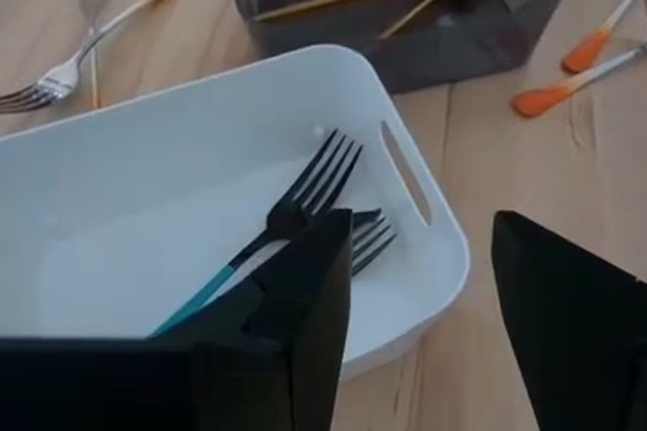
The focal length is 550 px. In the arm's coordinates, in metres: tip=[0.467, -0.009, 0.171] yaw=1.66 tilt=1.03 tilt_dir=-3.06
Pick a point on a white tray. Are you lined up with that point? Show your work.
White tray: at (88, 214)
Spot straight below the gripper: (401, 429)
Gap right in the picture ≈ -0.161 m
Gap up in the picture ≈ 0.095 m
Picture right, in the arm's axes = (cos(yaw), sin(yaw)) = (cos(1.66), sin(1.66)) = (-0.089, 0.996)
Picture up, in the arm's axes = (-sin(yaw), cos(yaw)) = (-0.996, -0.089)
Move = gap right · picture right + gap up · picture up = -0.161 · (-0.089, 0.996) + 0.095 · (-0.996, -0.089) = (-0.080, -0.169) m
New position = tip + move = (0.467, -0.009) + (-0.080, -0.169) = (0.387, -0.178) m
Length of the move = √((-0.080)² + (-0.169)²) = 0.187 m
Lined up (within 0.02 m)? 0.187 ≥ 0.02, so no
